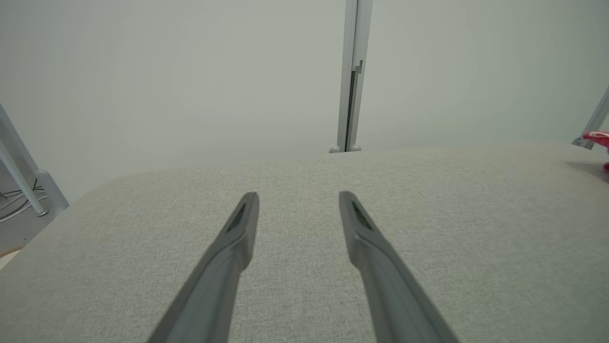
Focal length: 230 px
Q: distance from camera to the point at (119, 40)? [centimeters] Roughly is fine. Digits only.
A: 58
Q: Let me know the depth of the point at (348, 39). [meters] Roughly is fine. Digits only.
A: 0.66
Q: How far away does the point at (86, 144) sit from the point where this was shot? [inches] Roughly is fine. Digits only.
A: 28
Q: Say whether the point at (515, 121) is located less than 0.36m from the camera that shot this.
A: No
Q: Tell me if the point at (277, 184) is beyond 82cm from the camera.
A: No
